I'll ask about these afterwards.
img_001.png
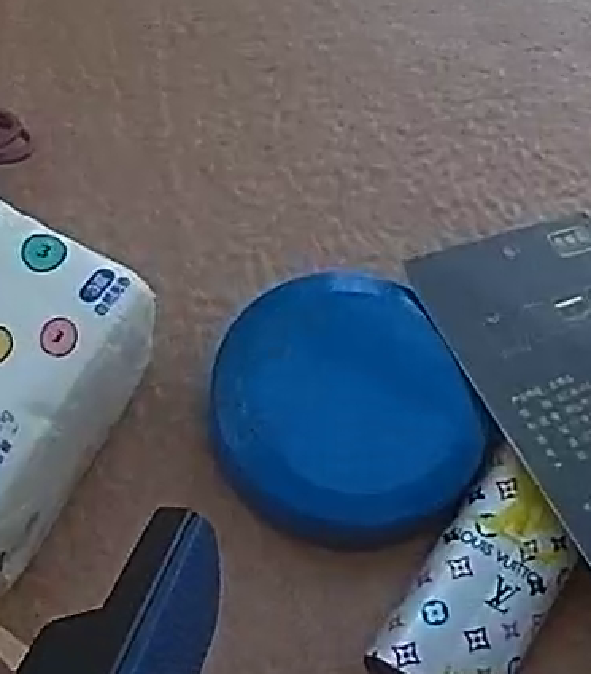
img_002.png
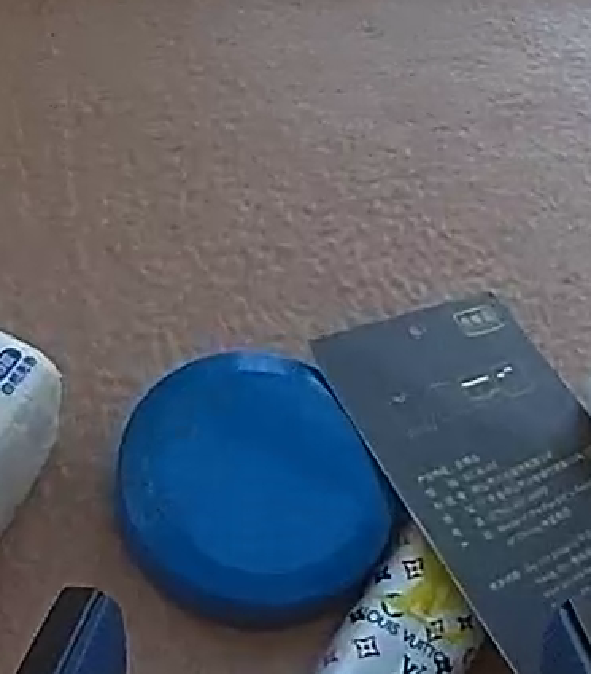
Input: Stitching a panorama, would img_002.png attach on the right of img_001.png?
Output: yes
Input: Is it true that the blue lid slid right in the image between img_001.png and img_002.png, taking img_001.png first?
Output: no
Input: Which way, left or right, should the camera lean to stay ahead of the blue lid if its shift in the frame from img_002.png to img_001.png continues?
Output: right
